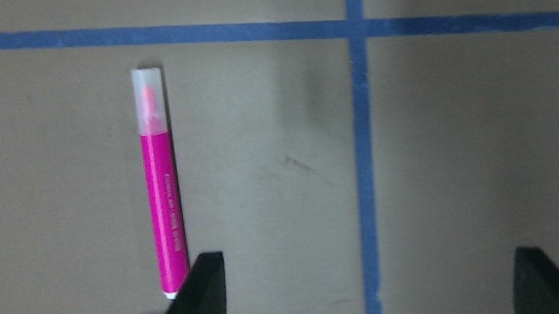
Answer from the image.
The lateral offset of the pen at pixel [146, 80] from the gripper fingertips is 116 mm to the left.
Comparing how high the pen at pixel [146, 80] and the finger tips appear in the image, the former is higher.
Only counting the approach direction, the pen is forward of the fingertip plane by 110 mm.
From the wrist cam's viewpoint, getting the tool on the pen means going up.
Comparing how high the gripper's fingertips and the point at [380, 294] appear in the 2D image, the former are higher.
